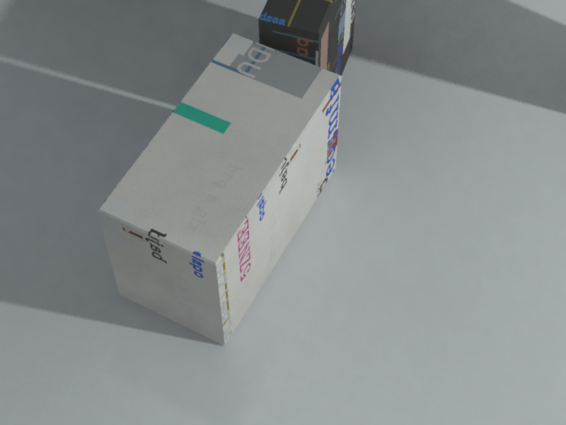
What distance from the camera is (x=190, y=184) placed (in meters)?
0.468

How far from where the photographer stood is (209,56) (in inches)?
24.12

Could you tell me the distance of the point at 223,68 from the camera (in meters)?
0.506

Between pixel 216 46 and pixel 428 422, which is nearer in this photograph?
pixel 428 422

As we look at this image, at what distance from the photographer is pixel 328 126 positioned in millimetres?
519

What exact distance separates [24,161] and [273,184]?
168 millimetres

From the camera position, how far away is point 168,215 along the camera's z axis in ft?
1.504

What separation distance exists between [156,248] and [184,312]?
0.052 meters

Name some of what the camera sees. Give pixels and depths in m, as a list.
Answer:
- box (223, 186): 0.467 m

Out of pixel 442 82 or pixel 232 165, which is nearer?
pixel 232 165

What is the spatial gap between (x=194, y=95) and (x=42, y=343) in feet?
0.462

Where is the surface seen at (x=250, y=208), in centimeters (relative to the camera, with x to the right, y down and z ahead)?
(-1.4, -0.2, 46.0)

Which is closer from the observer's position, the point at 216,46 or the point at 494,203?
the point at 494,203

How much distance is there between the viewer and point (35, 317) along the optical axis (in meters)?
0.517

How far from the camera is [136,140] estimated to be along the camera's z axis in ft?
1.896

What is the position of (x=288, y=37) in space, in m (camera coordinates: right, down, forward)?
(0.003, -0.086, 0.513)

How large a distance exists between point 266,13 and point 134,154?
0.381 feet

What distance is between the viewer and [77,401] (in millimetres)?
492
